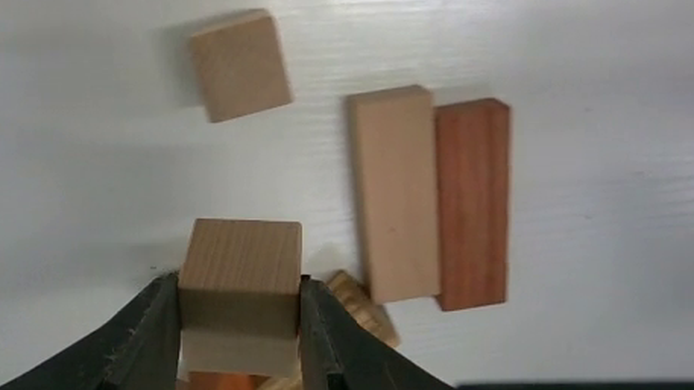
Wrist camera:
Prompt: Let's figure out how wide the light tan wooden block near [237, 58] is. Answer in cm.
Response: about 2.9 cm

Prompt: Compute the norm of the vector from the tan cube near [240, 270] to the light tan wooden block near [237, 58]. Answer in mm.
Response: about 84 mm

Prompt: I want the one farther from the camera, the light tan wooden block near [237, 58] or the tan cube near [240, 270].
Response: the light tan wooden block

